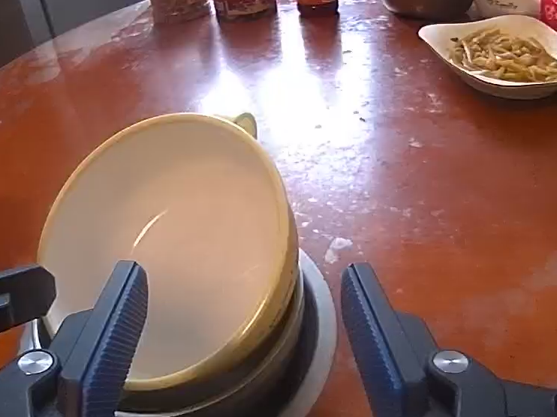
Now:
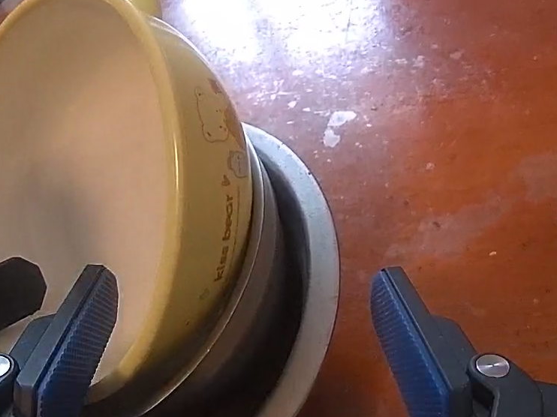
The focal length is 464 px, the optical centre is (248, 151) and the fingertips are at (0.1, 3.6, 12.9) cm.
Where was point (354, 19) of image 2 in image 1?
[364, 166]
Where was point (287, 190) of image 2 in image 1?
[308, 287]
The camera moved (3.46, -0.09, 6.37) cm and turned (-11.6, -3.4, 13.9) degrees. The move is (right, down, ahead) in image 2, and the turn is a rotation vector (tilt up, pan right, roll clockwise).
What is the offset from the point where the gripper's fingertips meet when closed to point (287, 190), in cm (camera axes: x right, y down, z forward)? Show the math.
Match in image 1: (308, 287)
Lens distortion: small
Without the rotation = (308, 287) rotated by (11.6, 3.4, -13.9) degrees = (353, 170)
Shift in x = 353 - 287 = 66 px
Pixels from centre = 353 - 248 = 105 px
Depth = (focal length × move right - pixels from centre × move ahead) / shift = (464 × 3.46 - 105 × 6.37) / 66 = (1605.44 - 668.85) / 66 = 936.59 / 66 = 14.2 cm
Right of the camera = (x - centre x) × depth / focal length = (287 - 248) × 14.2 / 464 = 1.2 cm
Down from the camera = (y - centre y) × depth / focal length = (190 - 151) × 14.2 / 464 = 1.2 cm
Offset = (right, down, depth) - fingertips = (1.2, 1.2, 14.2) - (0.1, 3.6, 12.9) = (1.1, -2.4, 1.3) cm
Between the fingers? no
